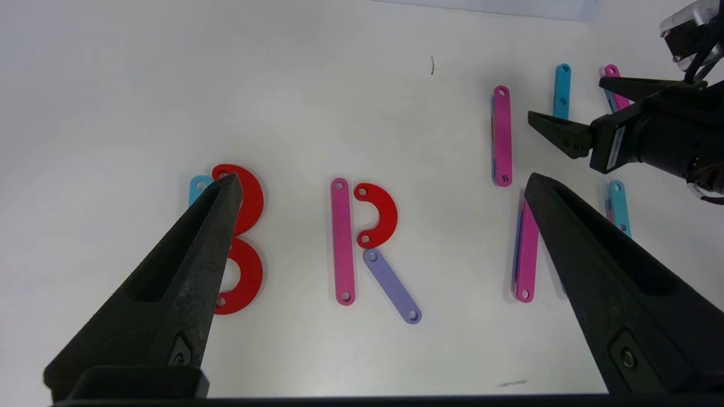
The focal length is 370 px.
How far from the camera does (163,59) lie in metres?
0.385

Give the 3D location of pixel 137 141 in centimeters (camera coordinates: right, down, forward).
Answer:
(-21.8, -5.9, 35.9)

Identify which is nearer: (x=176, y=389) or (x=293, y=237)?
(x=176, y=389)

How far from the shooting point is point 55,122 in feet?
1.145

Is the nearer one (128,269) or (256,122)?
(128,269)

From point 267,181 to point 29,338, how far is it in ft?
0.781

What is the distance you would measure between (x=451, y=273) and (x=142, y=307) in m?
0.351

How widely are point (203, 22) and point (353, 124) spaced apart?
203mm

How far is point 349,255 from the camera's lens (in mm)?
367

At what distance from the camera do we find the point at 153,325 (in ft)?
0.231

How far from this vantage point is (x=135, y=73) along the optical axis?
37.6 cm

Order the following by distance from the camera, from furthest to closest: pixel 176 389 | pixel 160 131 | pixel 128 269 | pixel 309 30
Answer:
pixel 309 30
pixel 160 131
pixel 128 269
pixel 176 389

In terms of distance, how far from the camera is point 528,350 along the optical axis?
15.16 inches

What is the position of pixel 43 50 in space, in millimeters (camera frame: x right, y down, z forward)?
(-316, -152, 364)

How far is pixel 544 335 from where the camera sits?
0.392m

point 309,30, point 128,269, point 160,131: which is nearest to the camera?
point 128,269

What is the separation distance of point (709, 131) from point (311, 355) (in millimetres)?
382

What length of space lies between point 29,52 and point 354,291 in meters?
0.402

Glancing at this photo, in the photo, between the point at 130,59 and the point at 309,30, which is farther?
the point at 309,30

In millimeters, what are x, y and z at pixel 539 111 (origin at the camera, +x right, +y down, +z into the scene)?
(234, -115, 468)

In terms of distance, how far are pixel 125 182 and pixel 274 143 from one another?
14.7cm

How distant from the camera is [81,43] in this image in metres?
0.373

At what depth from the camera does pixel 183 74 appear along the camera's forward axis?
38.5cm
